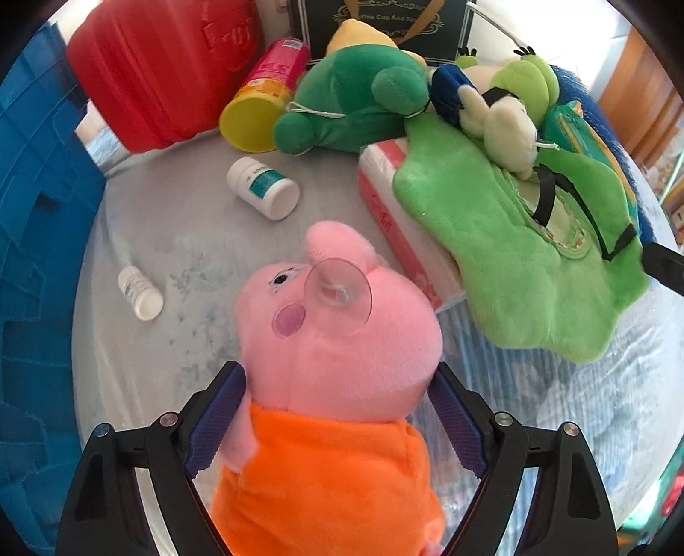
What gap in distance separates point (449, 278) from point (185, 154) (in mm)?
296

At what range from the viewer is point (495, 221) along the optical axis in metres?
0.112

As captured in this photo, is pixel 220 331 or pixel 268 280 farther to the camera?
pixel 220 331

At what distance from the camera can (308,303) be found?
0.105 metres

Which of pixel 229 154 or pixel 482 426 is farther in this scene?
pixel 229 154

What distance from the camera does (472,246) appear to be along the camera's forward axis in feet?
0.363

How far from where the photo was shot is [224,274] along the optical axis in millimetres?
186

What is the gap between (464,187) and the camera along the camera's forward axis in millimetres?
119

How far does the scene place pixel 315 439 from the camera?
0.091 metres

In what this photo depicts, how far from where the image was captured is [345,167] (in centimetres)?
21.4

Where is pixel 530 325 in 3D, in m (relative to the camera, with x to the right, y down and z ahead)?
(0.094, 0.016, 0.102)

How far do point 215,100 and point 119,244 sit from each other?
0.176 m

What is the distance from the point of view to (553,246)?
110 millimetres

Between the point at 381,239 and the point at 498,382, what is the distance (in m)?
0.135

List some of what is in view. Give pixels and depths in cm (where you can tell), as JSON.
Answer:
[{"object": "yellow-capped tube", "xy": [260, 102], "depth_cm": 17.5}, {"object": "pink pig plush", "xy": [337, 342], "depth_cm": 10.1}, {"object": "clear suction cup", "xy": [338, 295]}, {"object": "blue container", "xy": [33, 256]}, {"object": "red bag", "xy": [157, 69]}, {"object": "pale tabletop", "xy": [179, 239], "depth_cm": 19.9}]

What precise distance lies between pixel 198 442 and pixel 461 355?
0.527 ft

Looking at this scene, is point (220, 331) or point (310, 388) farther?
point (220, 331)

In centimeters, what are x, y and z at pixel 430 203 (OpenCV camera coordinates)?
(4.5, -4.3, 11.8)
